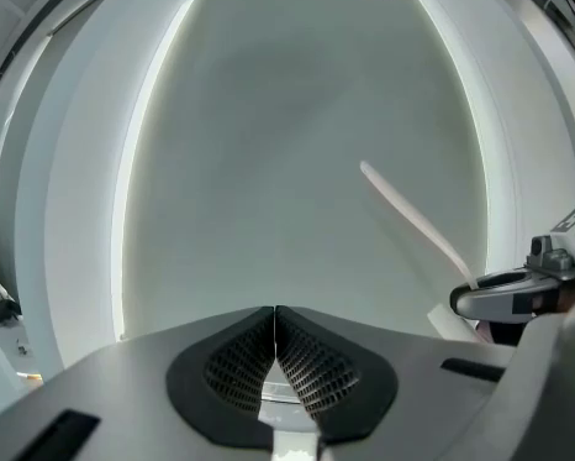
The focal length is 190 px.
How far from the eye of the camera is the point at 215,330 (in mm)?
76

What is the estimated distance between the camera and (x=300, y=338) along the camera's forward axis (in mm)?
85

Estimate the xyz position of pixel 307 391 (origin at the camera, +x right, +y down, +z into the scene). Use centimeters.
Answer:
(1.2, 8.7, 8.4)

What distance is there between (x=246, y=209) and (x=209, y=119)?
7.93 inches

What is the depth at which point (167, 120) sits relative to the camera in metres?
0.318

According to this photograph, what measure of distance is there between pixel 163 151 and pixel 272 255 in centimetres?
30.8

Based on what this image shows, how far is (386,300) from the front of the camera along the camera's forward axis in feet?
1.044

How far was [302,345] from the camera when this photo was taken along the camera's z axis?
0.083 metres

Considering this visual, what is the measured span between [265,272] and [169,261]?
0.194m

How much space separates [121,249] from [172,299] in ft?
0.552

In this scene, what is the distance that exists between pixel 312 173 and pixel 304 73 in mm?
220

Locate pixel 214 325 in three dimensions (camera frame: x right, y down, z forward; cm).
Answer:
(-3.4, 4.5, 8.0)

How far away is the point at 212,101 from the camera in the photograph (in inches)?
12.35

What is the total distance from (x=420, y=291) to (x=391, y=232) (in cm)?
13.3

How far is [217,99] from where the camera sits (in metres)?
0.313

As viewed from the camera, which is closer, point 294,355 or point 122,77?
point 294,355

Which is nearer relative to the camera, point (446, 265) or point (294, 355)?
point (294, 355)

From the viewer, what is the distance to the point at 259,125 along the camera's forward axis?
313 millimetres

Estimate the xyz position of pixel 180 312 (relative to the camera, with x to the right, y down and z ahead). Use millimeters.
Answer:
(-212, 168, 329)

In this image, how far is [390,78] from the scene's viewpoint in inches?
12.01

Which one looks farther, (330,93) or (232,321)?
(330,93)
